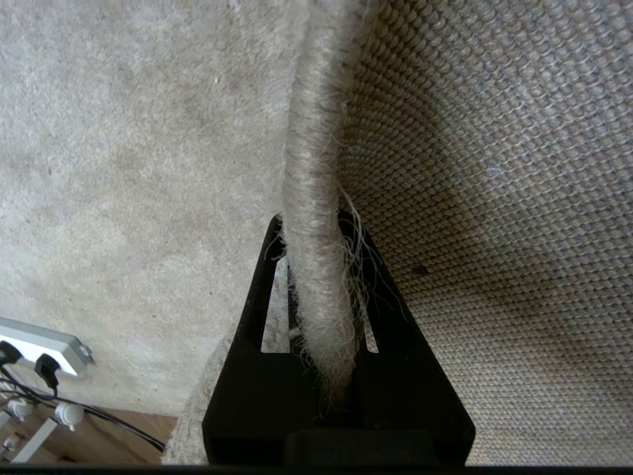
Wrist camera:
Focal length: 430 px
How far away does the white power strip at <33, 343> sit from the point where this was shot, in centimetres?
57.2 centimetres from the camera.
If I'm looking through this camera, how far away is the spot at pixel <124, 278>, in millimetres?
About 432 millimetres.
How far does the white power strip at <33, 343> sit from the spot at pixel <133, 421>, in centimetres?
Close to 24.2 centimetres.
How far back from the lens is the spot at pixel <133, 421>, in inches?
28.3 inches from the camera.
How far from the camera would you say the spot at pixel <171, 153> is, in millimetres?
The spot at pixel <171, 153> sits about 304 millimetres away.
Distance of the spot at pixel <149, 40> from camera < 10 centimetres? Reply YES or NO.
NO
